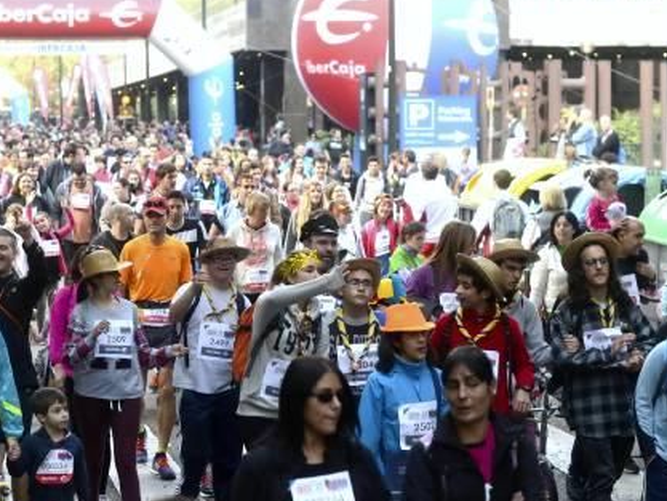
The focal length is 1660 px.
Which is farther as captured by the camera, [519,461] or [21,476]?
[21,476]

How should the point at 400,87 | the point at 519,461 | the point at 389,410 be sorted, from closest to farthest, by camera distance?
the point at 519,461, the point at 389,410, the point at 400,87

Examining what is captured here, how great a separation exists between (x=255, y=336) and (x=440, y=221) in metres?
8.50

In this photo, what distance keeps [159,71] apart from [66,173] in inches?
1877

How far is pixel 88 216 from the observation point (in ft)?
54.2

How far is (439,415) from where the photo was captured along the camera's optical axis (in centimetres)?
708

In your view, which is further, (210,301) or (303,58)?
(303,58)

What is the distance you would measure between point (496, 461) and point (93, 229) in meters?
13.7

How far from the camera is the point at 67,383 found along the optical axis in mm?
9289

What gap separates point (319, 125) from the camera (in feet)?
165

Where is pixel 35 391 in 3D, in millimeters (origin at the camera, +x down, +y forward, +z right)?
(757, 8844, -1597)

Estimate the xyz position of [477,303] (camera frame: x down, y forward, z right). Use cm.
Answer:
(26, 815, 70)

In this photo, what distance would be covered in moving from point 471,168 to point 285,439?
22.3m

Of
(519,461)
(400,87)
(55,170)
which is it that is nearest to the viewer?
(519,461)

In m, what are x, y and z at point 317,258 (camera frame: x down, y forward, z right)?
(0.04, 8.94, -0.09)

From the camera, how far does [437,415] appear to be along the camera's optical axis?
7.10m

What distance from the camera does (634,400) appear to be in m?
8.41

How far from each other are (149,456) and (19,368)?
257 centimetres

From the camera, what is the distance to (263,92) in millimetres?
51273

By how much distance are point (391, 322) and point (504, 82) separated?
40.6 meters

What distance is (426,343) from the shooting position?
280 inches

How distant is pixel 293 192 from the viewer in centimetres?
2122

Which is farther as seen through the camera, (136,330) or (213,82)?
(213,82)
